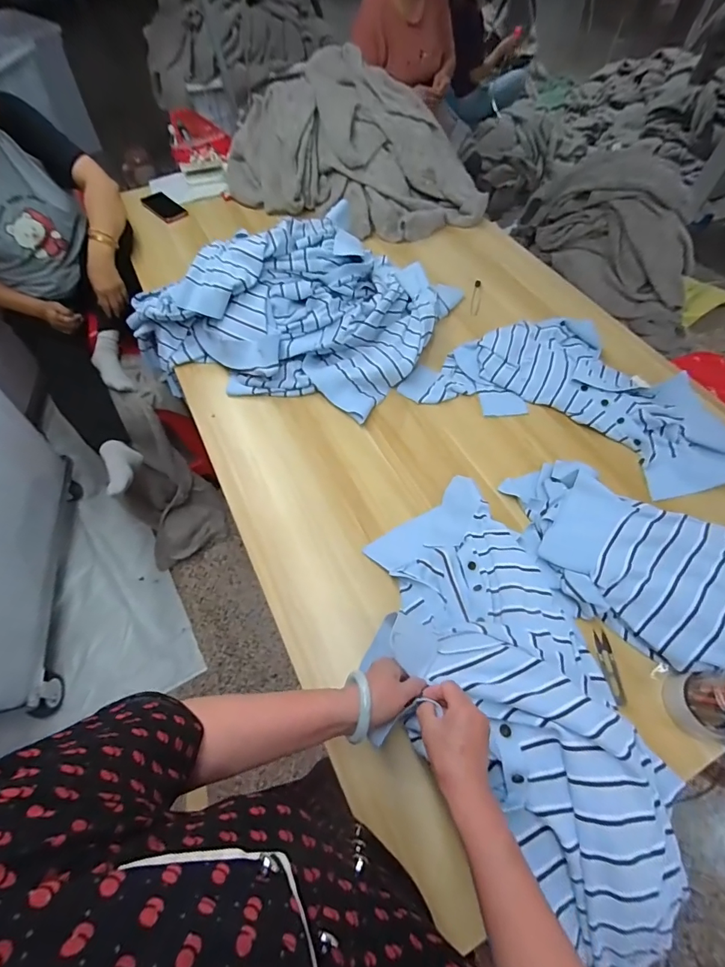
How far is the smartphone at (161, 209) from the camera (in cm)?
132.0
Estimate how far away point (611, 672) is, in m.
0.63
